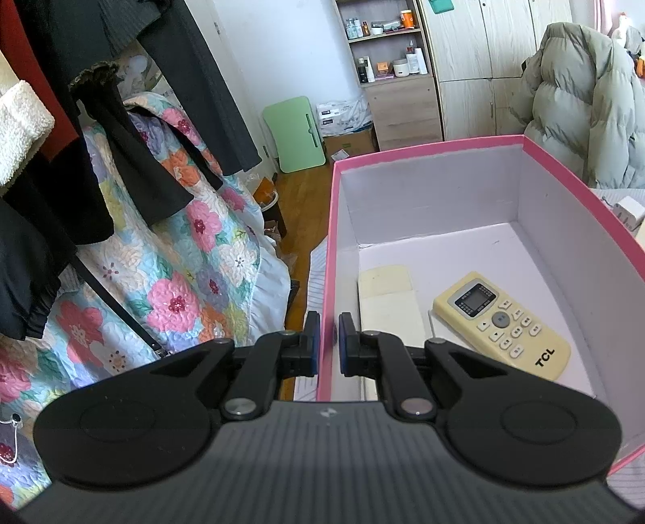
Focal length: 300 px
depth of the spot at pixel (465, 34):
133 cm
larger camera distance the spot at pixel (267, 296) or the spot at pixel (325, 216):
the spot at pixel (325, 216)
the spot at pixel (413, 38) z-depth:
157 cm
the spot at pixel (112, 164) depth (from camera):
61 cm
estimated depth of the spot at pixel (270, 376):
7 cm
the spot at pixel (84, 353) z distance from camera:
44 cm
